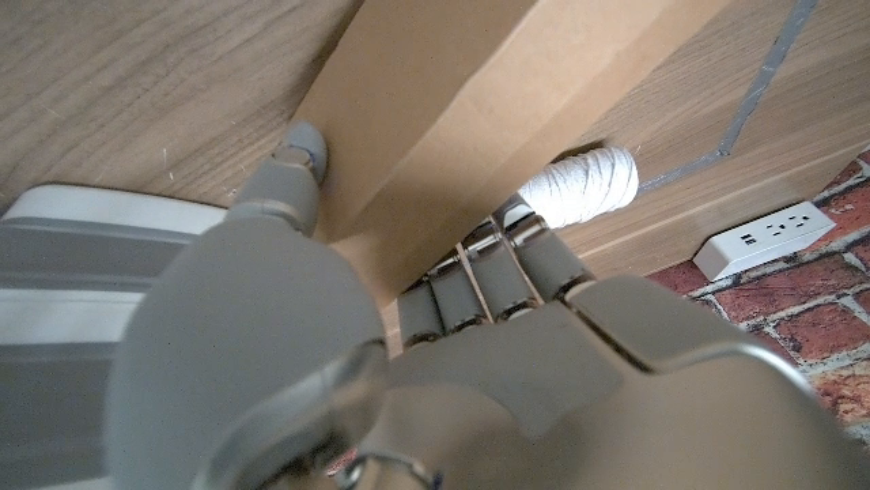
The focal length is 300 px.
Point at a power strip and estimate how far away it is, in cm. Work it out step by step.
Pixel: (761, 238)
Edge pixels: (755, 219), (771, 261)
Span in pixels = sqrt((771 - 755)^2 + (261 - 219)^2) = 45 px
Real span: about 6.8 cm
Distance from the camera = focal length * real span / span in pixels = 300 * 6.8 / 45 = 45.3 cm
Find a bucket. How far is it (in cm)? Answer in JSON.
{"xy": [82, 272], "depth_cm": 15.4}
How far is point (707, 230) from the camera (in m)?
0.46
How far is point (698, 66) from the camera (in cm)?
23.1
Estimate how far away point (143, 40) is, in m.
0.15
